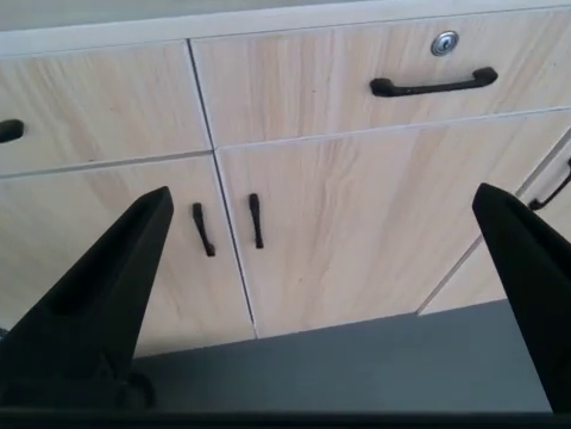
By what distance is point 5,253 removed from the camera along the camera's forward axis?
57.0 cm

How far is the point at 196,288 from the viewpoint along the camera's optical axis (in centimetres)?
81.5

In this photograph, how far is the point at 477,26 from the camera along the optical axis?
14.38 inches

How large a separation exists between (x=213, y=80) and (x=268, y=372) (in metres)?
0.93

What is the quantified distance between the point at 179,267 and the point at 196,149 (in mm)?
333

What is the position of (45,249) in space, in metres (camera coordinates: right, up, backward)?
(-0.353, -0.052, -0.581)

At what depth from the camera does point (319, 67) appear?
37.1 centimetres

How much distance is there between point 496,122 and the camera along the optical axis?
0.51 meters

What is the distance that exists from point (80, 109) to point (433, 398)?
107.4 centimetres

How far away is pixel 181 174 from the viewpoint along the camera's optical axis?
47.4 cm

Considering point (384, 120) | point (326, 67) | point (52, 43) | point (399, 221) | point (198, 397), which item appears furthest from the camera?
point (198, 397)

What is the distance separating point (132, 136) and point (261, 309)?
0.67 meters

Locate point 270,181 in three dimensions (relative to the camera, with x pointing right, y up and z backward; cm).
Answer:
(-2.0, 4.3, -52.6)

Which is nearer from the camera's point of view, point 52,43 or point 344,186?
point 52,43

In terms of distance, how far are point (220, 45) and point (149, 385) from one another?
103.4 cm

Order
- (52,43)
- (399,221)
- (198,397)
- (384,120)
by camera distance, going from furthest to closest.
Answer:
(198,397) → (399,221) → (384,120) → (52,43)

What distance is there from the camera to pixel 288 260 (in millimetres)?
776

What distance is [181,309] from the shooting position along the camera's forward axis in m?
0.90

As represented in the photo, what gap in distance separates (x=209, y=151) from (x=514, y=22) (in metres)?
0.34

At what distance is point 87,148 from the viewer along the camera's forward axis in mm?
409

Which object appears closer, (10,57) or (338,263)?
(10,57)

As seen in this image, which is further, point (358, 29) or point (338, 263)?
point (338, 263)

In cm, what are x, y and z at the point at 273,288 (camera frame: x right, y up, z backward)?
(-2.9, -17.1, -88.8)
